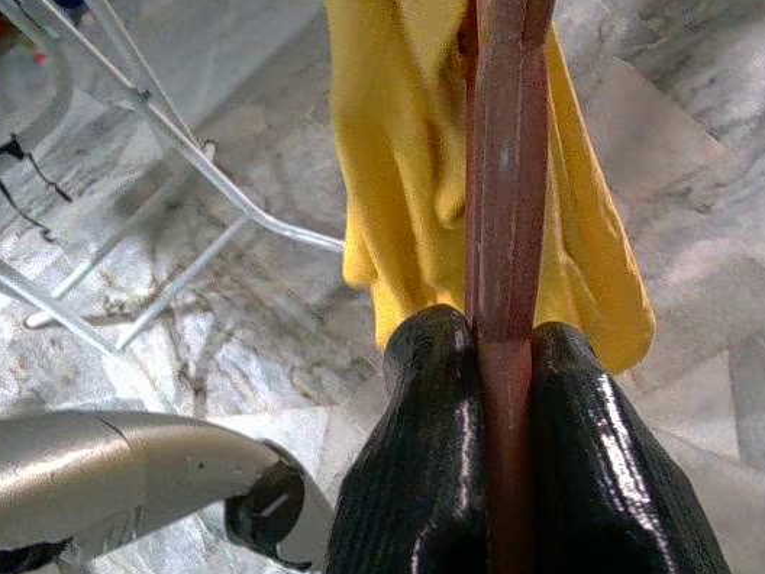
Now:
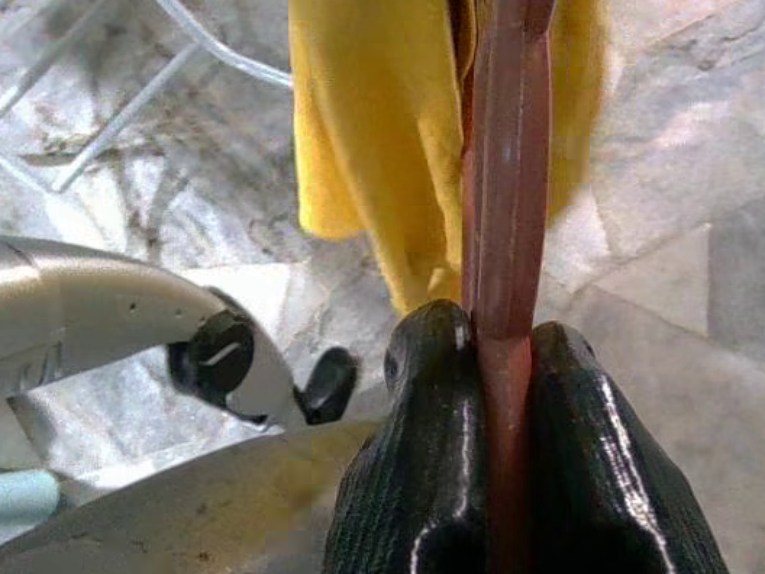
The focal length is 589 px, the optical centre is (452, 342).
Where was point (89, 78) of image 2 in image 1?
[148, 247]
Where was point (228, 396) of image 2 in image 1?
[278, 545]
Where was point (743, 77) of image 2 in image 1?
[740, 217]
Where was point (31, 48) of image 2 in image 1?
[101, 225]
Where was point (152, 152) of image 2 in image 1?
[202, 309]
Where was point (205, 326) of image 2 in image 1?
[260, 479]
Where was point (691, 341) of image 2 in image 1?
[725, 466]
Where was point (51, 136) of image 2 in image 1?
[112, 299]
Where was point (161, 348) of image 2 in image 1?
[220, 503]
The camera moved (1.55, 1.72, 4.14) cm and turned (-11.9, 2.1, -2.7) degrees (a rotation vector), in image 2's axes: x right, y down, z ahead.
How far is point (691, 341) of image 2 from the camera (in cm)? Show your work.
Same point in image 1: (725, 466)
Lens distortion: small
Without the rotation = (725, 466) rotated by (11.9, -2.1, 2.7) degrees = (690, 353)
Shift in y = 353 − 341 = 12 px
Pixels from centre = 353 − 342 = 11 px
Depth = (focal length × move down − pixels from centre × move ahead) ÷ shift = (589 × 1.72 − 11 × 4.14) ÷ 12 = (1013.08 − 45.54) ÷ 12 = 967.54 ÷ 12 = 80.6 cm
